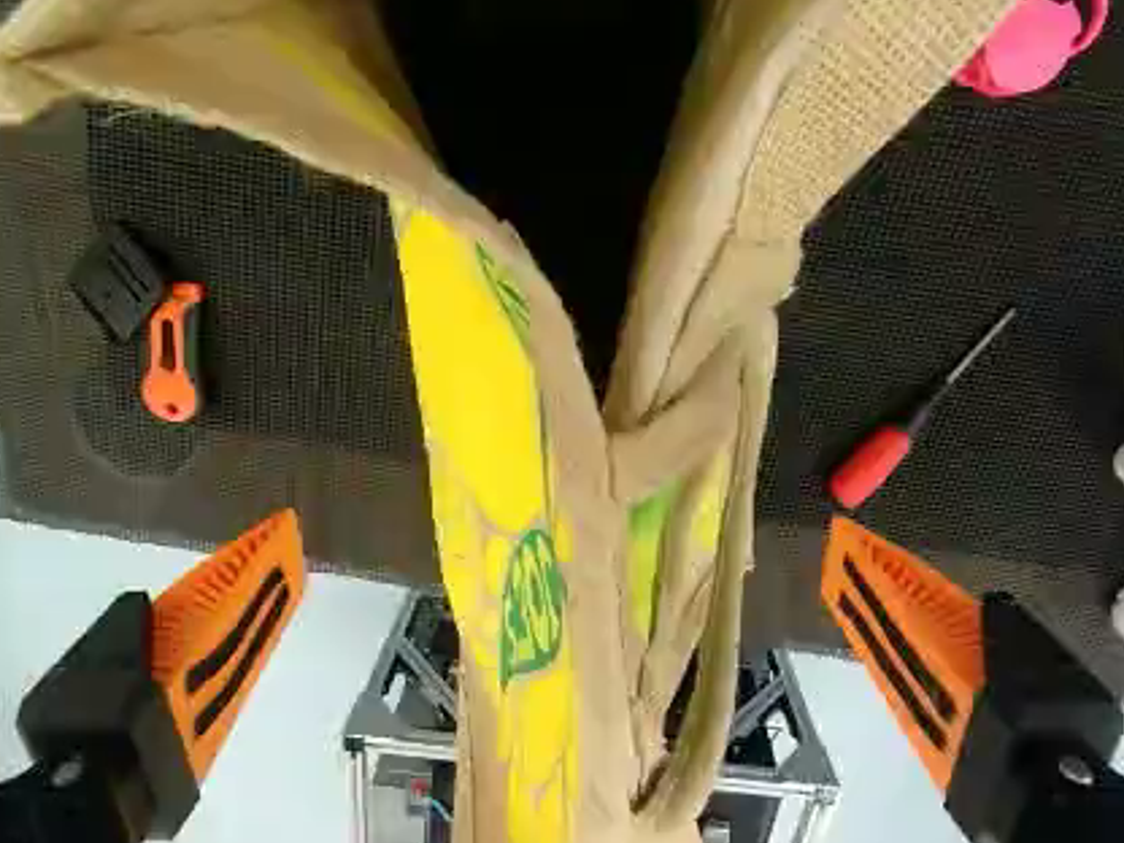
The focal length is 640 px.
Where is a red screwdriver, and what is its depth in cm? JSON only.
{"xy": [884, 447], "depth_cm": 45.7}
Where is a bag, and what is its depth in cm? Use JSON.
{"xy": [584, 595], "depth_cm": 18.4}
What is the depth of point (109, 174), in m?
0.433
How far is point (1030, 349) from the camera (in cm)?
44.7
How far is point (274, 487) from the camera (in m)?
0.519
